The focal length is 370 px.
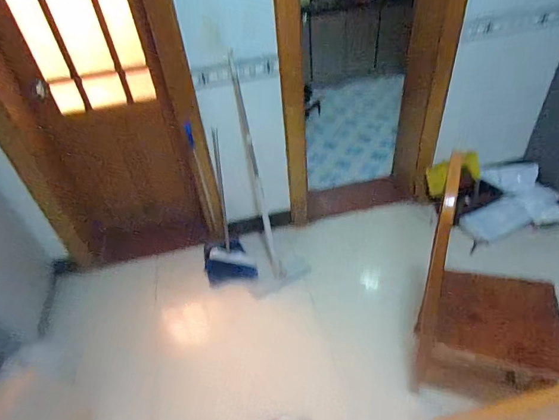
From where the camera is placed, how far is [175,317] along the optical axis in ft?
6.742

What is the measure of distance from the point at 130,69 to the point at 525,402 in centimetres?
209.4

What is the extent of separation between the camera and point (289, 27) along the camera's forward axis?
169.3cm

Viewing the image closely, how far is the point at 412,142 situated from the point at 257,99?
996 mm

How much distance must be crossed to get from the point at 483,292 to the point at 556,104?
1.542m

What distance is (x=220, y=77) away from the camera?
5.573ft

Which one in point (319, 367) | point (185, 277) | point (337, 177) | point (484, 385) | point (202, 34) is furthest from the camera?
point (337, 177)

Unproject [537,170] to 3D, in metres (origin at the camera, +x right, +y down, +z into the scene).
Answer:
(1.580, -0.240, 2.309)

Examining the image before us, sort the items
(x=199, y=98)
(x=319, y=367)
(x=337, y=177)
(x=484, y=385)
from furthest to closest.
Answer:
(x=337, y=177)
(x=319, y=367)
(x=199, y=98)
(x=484, y=385)

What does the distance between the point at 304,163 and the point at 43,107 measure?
1.310 meters

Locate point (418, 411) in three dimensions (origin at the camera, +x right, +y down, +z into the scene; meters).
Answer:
(0.524, 0.760, 1.383)

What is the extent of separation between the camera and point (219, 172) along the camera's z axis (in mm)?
1911

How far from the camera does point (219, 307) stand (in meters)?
2.010

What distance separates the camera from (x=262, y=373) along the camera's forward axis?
192.4 centimetres

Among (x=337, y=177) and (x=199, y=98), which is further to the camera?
(x=337, y=177)

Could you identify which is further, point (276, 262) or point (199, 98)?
point (276, 262)

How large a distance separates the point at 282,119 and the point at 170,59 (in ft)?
1.947

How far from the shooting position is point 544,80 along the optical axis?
7.240 ft

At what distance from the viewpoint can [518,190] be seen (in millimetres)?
2219

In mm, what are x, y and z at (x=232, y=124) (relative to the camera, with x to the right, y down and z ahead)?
(-234, -416, 1833)

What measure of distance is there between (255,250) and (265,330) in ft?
1.409

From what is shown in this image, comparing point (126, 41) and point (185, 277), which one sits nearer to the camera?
point (126, 41)

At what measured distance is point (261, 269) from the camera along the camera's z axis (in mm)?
2008
